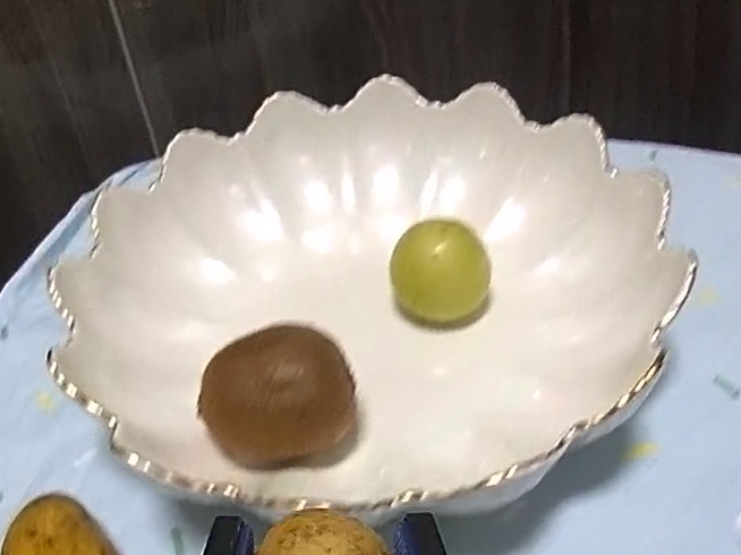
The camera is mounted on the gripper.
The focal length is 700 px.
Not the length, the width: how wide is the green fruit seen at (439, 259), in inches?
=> 2 inches
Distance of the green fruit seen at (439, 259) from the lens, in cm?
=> 31 centimetres
